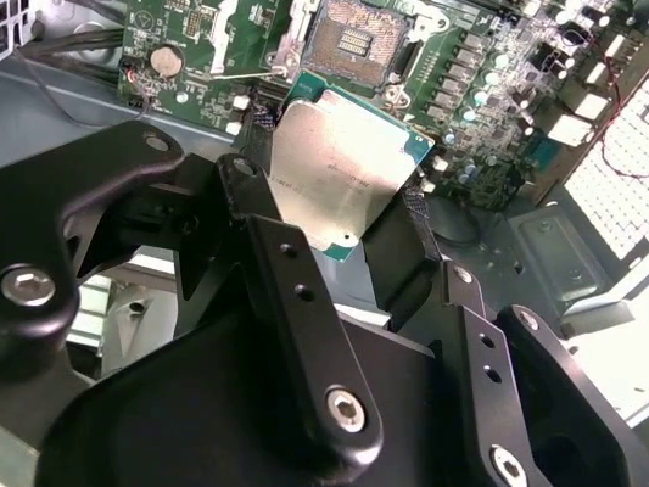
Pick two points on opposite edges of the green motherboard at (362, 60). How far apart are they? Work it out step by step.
Actual size ≈ 29.9 cm
Edge pixels: (124, 60), (585, 60)
Apparent size = 585 − 124 = 461 px
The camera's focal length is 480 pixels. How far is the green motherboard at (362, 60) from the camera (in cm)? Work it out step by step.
Depth = focal length × actual size / apparent size = 480 × 29.9 / 461 = 31.1 cm
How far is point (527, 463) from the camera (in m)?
0.069
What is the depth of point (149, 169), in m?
0.097
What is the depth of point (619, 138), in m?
0.289
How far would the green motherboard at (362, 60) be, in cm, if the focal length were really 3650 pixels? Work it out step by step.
Depth = focal length × actual size / apparent size = 3650 × 29.9 / 461 = 236.7 cm
